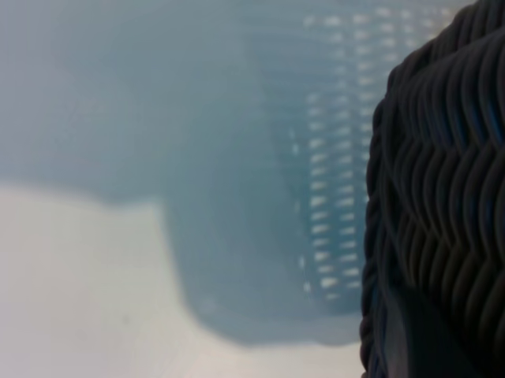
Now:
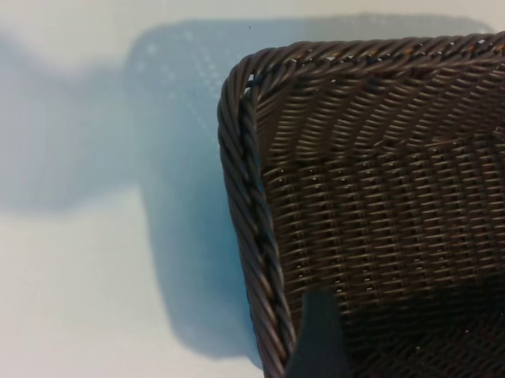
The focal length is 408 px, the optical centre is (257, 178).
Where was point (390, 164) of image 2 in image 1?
out of view
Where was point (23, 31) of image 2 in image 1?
out of view
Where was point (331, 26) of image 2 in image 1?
out of view
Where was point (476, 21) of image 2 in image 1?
out of view
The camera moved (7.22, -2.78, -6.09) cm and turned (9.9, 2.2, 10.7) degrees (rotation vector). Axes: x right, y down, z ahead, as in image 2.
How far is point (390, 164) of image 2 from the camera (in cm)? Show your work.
Same point in image 1: out of view, so can't triangulate
Estimated depth: about 21.0 cm
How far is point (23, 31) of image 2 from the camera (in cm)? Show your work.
Same point in image 1: out of view, so can't triangulate
Estimated depth: about 18.1 cm
